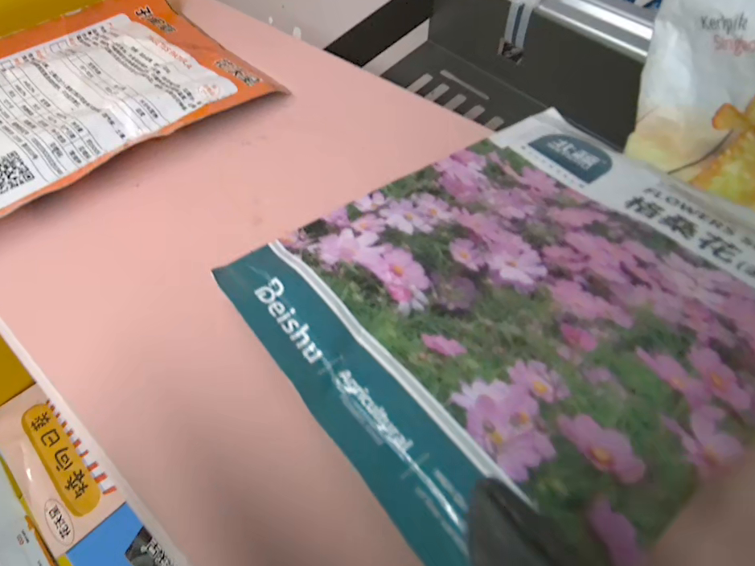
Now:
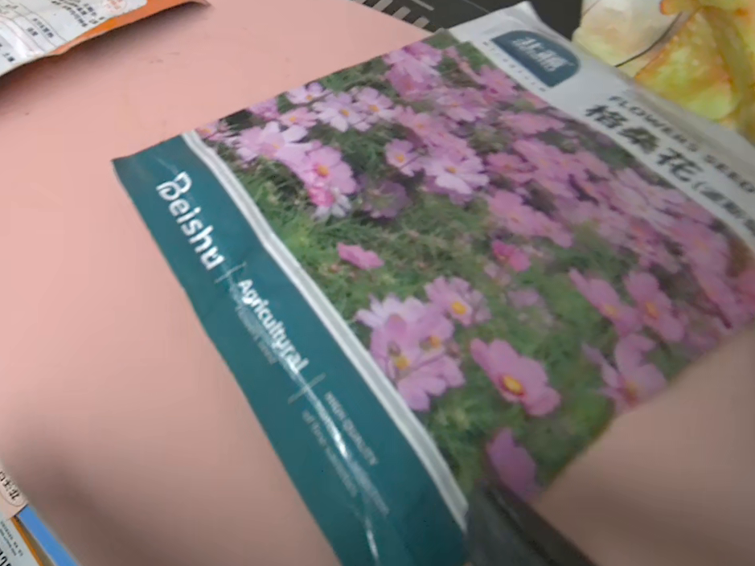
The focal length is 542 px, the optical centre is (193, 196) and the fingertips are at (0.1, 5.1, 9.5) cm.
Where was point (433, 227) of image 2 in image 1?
[505, 316]
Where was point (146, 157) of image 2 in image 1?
[240, 265]
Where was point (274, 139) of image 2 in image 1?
[351, 244]
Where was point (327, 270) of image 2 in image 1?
[417, 359]
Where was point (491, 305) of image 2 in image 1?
[569, 383]
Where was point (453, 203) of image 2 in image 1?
[519, 292]
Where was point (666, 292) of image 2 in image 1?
[728, 364]
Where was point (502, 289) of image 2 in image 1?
[576, 368]
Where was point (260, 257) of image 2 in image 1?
[355, 351]
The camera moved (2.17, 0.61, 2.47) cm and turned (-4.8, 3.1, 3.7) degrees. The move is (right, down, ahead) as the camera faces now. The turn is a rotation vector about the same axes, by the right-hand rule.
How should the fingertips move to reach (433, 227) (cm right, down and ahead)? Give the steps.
In image 1: (505, 316)
Lens distortion: small
With the camera's turn undone = (505, 316) rotated by (4.8, -3.1, -3.7) degrees = (469, 248)
Shift in x = 469 - 433 = 36 px
Pixels from centre = 469 - 193 = 276 px
Depth = (focal length × move right - pixels from centre × move ahead) / shift = (542 × 2.17 - 276 × 2.47) / 36 = (1176.14 - 681.72) / 36 = 494.42 / 36 = 13.7 cm
Right of the camera = (x - centre x) × depth / focal length = (433 - 193) × 13.7 / 542 = 6.1 cm
Down from the camera = (y - centre y) × depth / focal length = (227 - 196) × 13.7 / 542 = 0.8 cm
Offset = (right, down, depth) - fingertips = (6.1, 0.8, 13.7) - (0.1, 5.1, 9.5) = (6.0, -4.3, 4.2) cm
Between the fingers? no
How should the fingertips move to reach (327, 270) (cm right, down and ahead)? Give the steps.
In image 1: (417, 359)
Lens distortion: small
With the camera's turn undone = (417, 359) rotated by (4.8, -3.1, -3.7) degrees = (387, 295)
Shift in x = 387 - 327 = 60 px
Pixels from centre = 387 - 193 = 194 px
Depth = (focal length × move right - pixels from centre × move ahead) / shift = (542 × 2.17 - 194 × 2.47) / 60 = (1176.14 - 479.18) / 60 = 696.96 / 60 = 11.6 cm
Right of the camera = (x - centre x) × depth / focal length = (327 - 193) × 11.6 / 542 = 2.9 cm
Down from the camera = (y - centre y) × depth / focal length = (270 - 196) × 11.6 / 542 = 1.6 cm
Offset = (right, down, depth) - fingertips = (2.9, 1.6, 11.6) - (0.1, 5.1, 9.5) = (2.8, -3.5, 2.1) cm
Between the fingers? no
